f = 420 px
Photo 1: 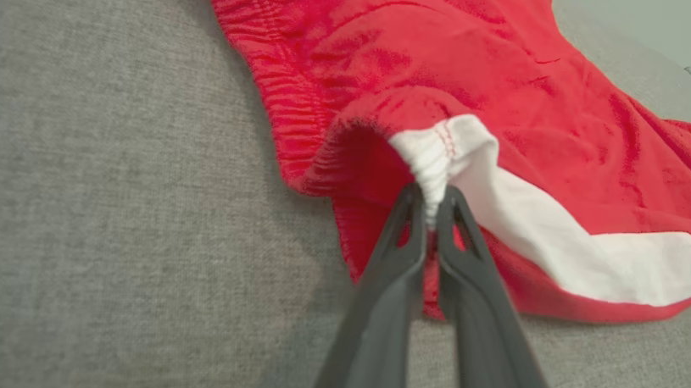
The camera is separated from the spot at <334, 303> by 11.7 centimetres.
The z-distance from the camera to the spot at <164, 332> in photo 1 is 10.0 centimetres.
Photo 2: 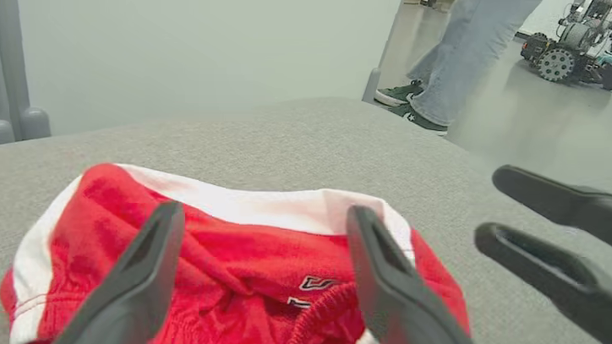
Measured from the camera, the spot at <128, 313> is 6.9 centimetres away.
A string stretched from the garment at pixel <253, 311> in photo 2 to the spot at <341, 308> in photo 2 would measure 4.0 centimetres.
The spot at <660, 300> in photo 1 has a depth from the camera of 16.7 centimetres.
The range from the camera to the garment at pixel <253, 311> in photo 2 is 18.2 centimetres.
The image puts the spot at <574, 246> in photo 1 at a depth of 13.0 centimetres.
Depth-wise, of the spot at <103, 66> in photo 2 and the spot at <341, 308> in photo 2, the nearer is the spot at <341, 308> in photo 2.
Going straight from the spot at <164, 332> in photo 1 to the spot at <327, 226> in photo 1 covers 4.8 centimetres.
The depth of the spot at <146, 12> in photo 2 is 66.0 centimetres.
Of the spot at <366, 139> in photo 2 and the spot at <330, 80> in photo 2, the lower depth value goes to the spot at <366, 139> in photo 2.
